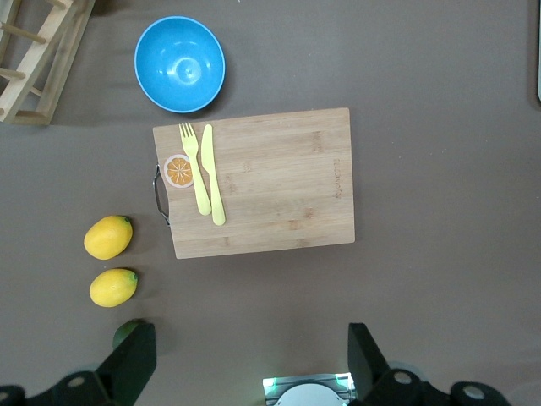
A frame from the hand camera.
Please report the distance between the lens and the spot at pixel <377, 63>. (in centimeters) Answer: ~53.8 cm
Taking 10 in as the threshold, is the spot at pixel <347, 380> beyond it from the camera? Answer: yep
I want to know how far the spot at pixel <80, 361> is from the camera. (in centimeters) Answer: ~66.2 cm
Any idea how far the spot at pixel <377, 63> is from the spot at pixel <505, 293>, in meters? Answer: ~0.508 m
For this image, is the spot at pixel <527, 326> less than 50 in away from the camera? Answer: yep
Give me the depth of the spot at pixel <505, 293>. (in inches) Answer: ~25.2 in
